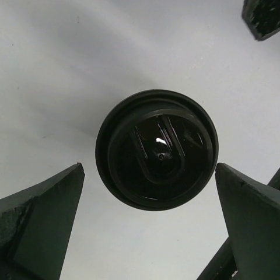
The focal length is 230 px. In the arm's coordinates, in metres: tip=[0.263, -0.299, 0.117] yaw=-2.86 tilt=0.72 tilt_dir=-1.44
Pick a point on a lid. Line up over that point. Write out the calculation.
Lid: at (157, 150)
Going straight down, the gripper lands at: (148, 168)
Offset right in the image: about 0.006 m
Offset up in the image: about 0.012 m
Image right, in the arm's axes = (cos(yaw), sin(yaw)) = (cos(-2.86), sin(-2.86)) = (-0.961, -0.278)
Image up, in the arm's axes = (-sin(yaw), cos(yaw)) = (0.278, -0.961)
Move = offset right * image right + offset up * image up = 0.006 * (-0.961, -0.278) + 0.012 * (0.278, -0.961) = (-0.002, -0.013) m
Target = tip + move = (0.263, -0.299) + (-0.002, -0.013) = (0.261, -0.312) m
Length of the move = sqrt((-0.002)^2 + (-0.013)^2) = 0.013 m
Lined up before moving (within 0.02 m)? 0.013 < 0.02, so yes
